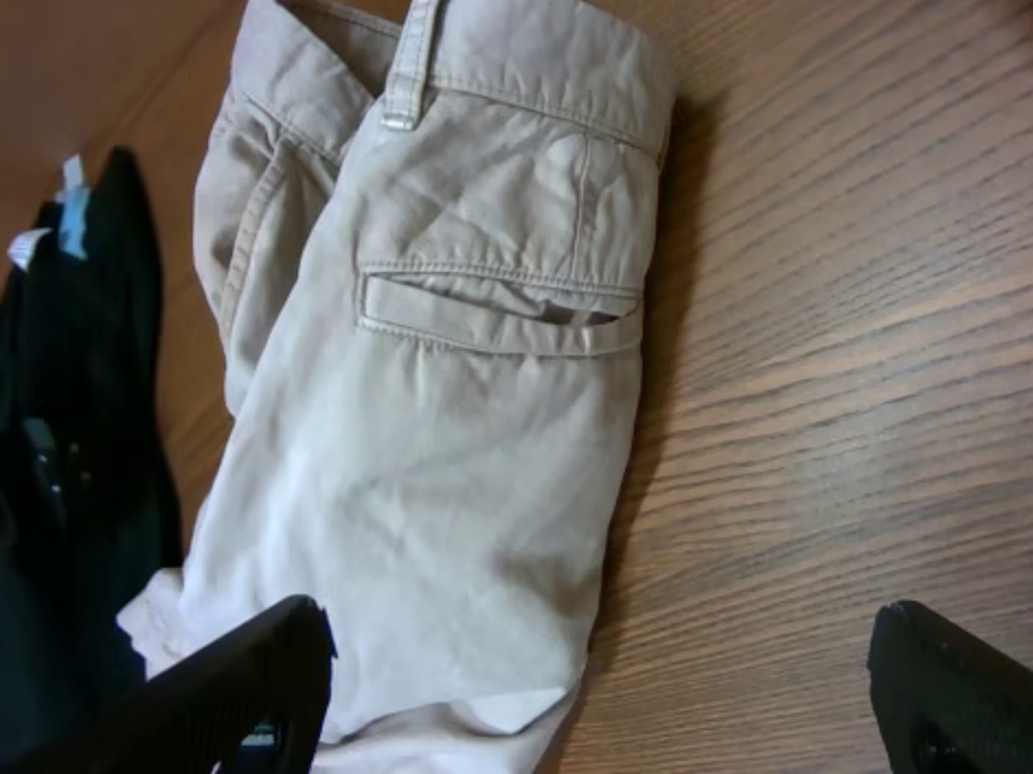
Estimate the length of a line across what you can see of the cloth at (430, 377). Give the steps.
Actual size ≈ 16.3 cm
Endpoints: (223, 340), (632, 413)
Size in pixels = √((632 - 223)² + (413 - 340)²) = 415 px
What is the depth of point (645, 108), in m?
0.265
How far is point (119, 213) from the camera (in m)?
0.542
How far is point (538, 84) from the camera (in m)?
0.233
